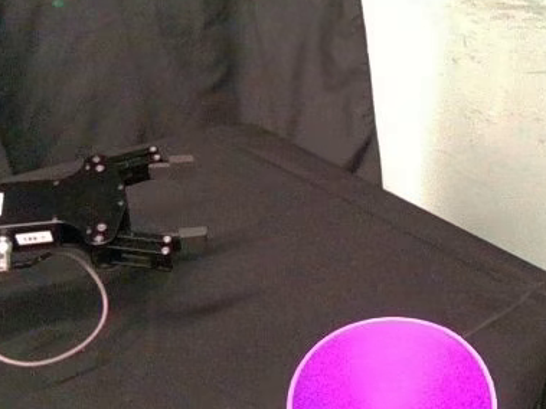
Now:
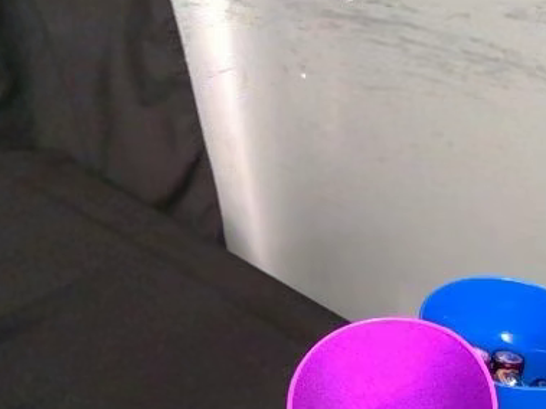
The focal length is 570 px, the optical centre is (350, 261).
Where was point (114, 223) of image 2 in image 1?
[308, 178]
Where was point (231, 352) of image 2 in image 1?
[412, 271]
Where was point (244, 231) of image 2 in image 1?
hidden
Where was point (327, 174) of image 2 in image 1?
[487, 158]
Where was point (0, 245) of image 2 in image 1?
[220, 188]
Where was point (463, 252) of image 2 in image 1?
out of view
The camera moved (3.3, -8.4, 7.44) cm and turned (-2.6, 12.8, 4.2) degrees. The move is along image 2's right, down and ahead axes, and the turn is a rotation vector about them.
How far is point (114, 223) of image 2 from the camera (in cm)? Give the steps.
In image 1: (308, 178)
Lens distortion: small
With the camera's turn undone = (308, 178) rotated by (2.6, -12.8, -4.2) degrees = (167, 155)
Disparity in y = 155 - 223 = -68 px
Pixels from centre = 155 - 261 = -106 px
Depth = (focal length * move down - pixels from centre * move ahead) / disparity = (570 * (-8.4) - (-106) * 7.44) / (-68) = (-4788 - (-788.64)) / (-68) = -3999.36 / (-68) = 58.8 cm
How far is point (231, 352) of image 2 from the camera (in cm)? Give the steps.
In image 1: (412, 271)
Lens distortion: small
With the camera's turn undone = (412, 271) rotated by (2.6, -12.8, -4.2) degrees = (284, 245)
Disparity in y = 245 - 352 = -107 px
Pixels from centre = 245 - 261 = -16 px
Depth = (focal length * move down - pixels from centre * move ahead) / disparity = (570 * (-8.4) - (-16) * 7.44) / (-107) = (-4788 - (-119.04)) / (-107) = -4668.96 / (-107) = 43.6 cm
